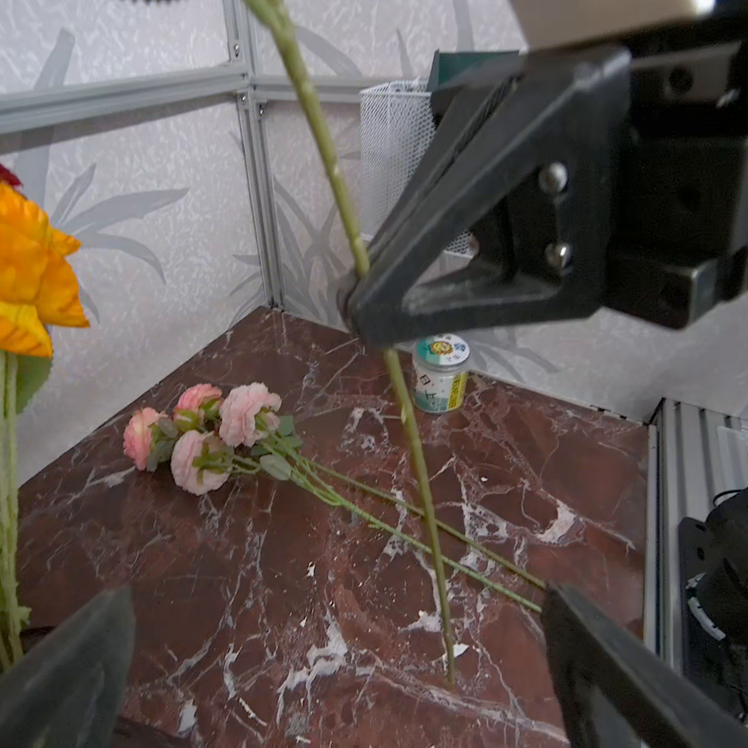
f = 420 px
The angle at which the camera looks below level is 38 degrees.
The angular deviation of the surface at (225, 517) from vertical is 90 degrees.
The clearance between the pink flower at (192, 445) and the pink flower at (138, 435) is 4.1 cm.
